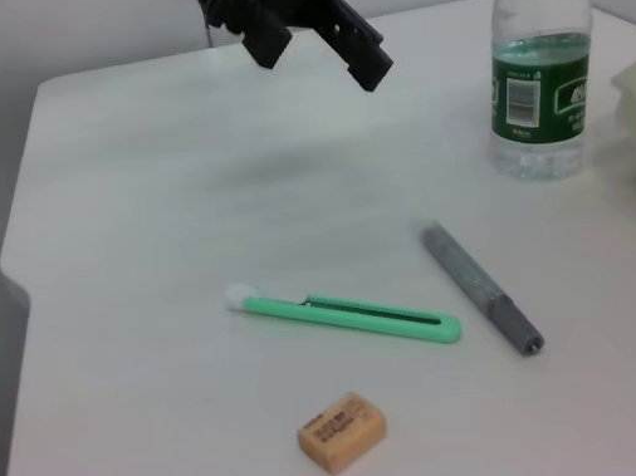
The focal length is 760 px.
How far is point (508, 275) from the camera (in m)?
0.425
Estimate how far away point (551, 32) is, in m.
0.470
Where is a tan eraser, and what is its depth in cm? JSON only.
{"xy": [350, 427], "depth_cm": 32.5}
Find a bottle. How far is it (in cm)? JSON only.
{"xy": [543, 4], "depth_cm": 46.8}
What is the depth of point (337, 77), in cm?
74.5
